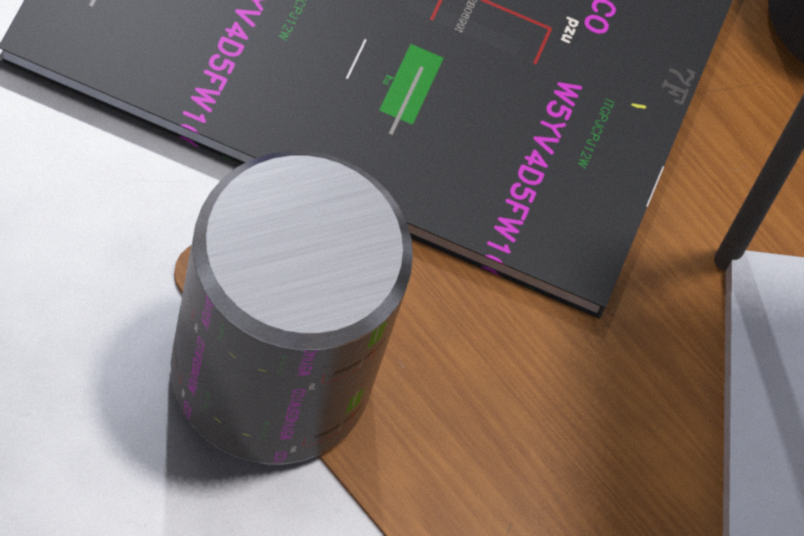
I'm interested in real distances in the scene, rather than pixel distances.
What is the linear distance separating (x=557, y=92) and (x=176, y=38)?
14.8 cm

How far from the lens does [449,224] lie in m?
1.093

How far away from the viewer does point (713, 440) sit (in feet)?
3.549

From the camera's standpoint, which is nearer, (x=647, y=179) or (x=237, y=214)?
(x=237, y=214)

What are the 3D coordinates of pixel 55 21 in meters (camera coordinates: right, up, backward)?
(-0.132, 0.094, -1.106)

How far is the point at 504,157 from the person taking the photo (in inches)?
43.66

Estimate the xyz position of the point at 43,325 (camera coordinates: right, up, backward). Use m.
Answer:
(-0.131, -0.021, -1.065)

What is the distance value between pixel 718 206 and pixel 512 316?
0.097 m

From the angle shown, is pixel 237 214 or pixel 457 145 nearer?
pixel 237 214

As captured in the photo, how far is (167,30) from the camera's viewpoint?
1.112 metres

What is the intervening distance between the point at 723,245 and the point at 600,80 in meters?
0.083

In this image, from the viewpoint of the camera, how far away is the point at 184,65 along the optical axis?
1106 millimetres

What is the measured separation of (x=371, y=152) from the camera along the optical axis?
3.614 ft

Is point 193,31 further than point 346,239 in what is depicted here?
Yes

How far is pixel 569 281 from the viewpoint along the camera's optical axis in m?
1.090

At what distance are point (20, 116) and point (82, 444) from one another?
0.135 meters

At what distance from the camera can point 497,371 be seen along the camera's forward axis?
1081mm
